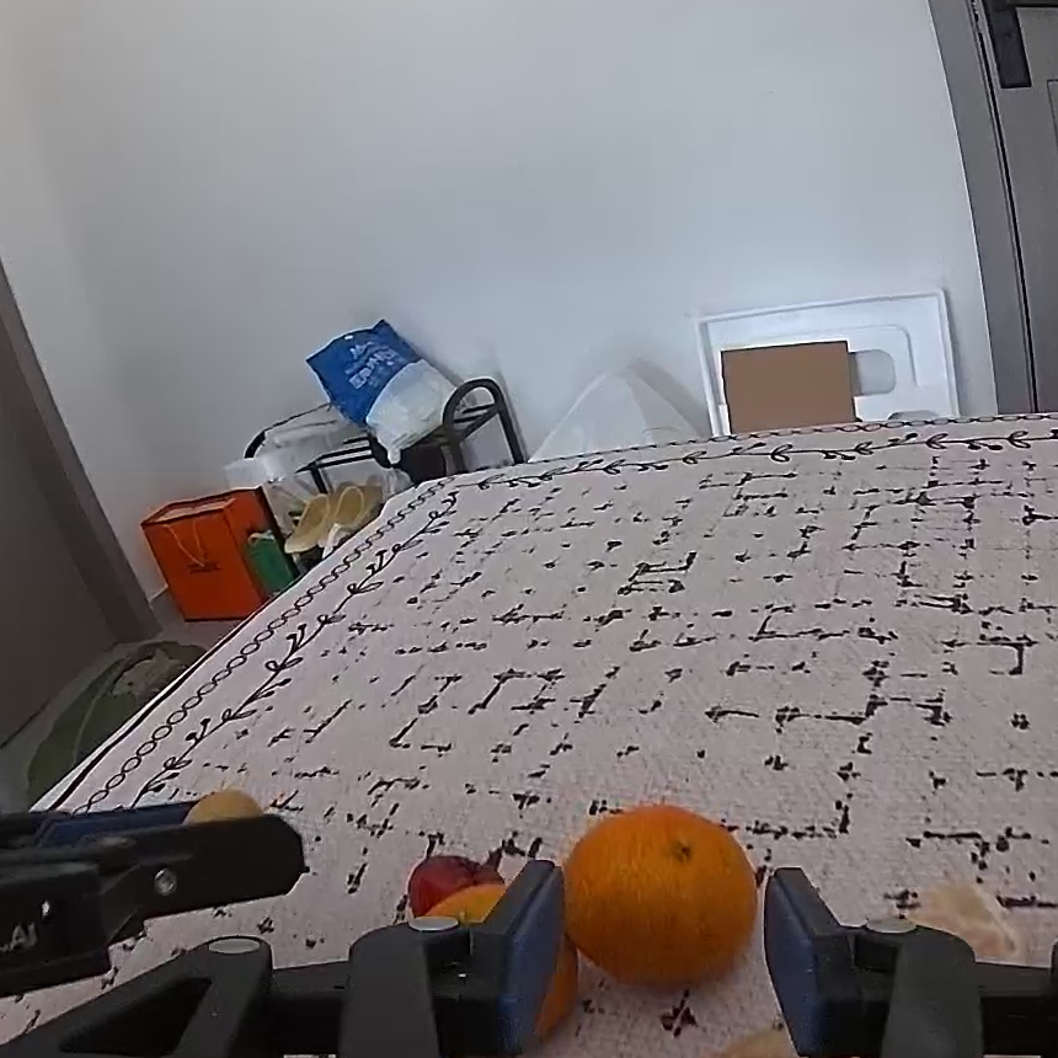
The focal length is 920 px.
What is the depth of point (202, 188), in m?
1.788
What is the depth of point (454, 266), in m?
1.753
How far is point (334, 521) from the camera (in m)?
1.967
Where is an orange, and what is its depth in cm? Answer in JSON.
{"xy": [657, 882], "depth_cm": 18.0}
